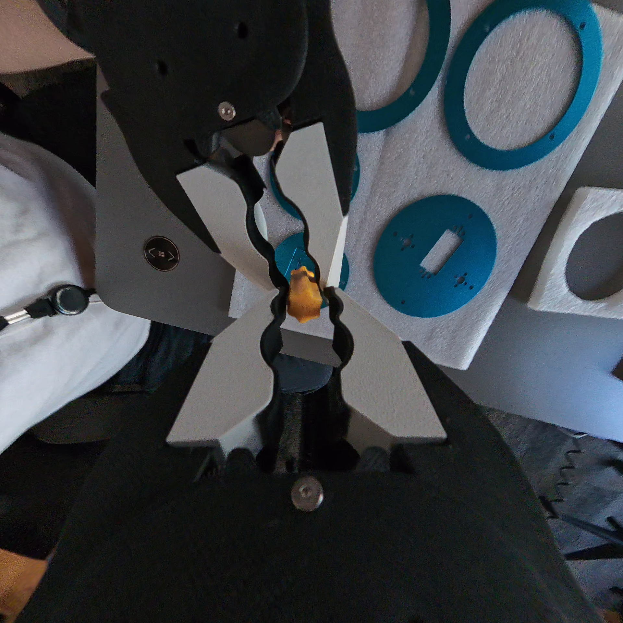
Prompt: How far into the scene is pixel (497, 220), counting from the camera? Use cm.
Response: Around 25 centimeters

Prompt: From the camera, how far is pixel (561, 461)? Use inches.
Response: Around 51 inches

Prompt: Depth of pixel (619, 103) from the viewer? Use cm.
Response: Around 22 centimeters

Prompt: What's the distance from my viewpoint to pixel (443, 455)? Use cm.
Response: Around 6 centimeters

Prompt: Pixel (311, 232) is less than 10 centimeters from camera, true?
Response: No

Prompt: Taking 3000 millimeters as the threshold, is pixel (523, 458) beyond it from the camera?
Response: No

